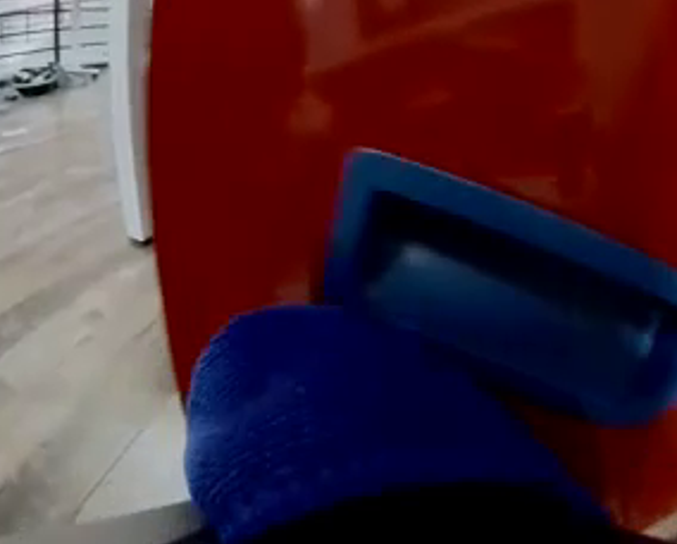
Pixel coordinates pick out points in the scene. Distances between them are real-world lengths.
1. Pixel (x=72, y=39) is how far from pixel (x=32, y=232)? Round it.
Looks like 287cm.
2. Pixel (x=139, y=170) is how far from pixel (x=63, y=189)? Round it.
Looks like 45cm.
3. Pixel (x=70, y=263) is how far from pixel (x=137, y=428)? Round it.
Looks like 43cm.
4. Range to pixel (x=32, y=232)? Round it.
The depth is 70cm.
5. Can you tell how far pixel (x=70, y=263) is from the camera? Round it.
Close to 64cm.
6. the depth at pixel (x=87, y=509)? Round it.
The depth is 30cm.
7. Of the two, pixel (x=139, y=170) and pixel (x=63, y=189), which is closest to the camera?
pixel (x=139, y=170)
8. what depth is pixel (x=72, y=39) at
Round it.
It's roughly 232cm from the lens.
